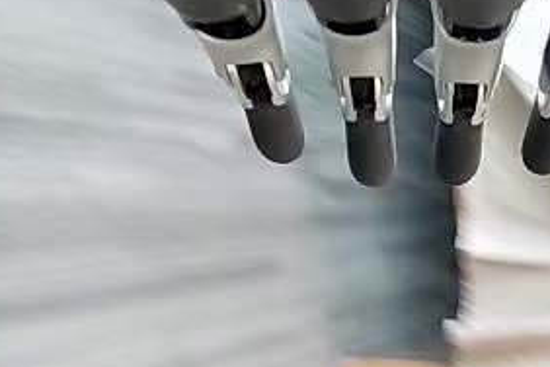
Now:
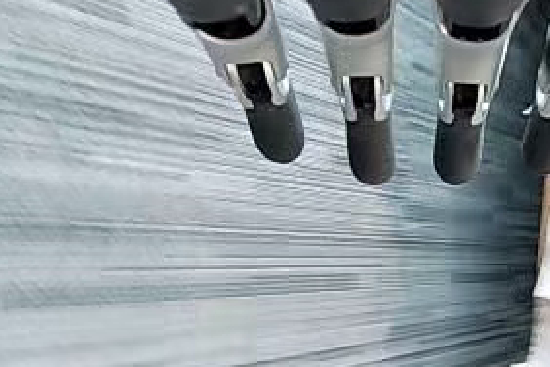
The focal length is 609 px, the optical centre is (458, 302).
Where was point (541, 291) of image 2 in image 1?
[464, 247]
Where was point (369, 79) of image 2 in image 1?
on the gripper
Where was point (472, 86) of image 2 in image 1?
on the gripper
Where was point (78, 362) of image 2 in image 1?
out of view
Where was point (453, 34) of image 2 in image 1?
on the gripper
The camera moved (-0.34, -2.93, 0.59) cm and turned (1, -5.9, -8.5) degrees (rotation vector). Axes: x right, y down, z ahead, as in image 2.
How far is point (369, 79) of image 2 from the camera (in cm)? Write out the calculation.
Same point in image 1: it moves with the camera, so can't triangulate
Depth by eye ≈ 15.2 cm
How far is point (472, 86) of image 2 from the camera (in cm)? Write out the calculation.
Same point in image 1: it moves with the camera, so can't triangulate
Depth by eye ≈ 15.5 cm
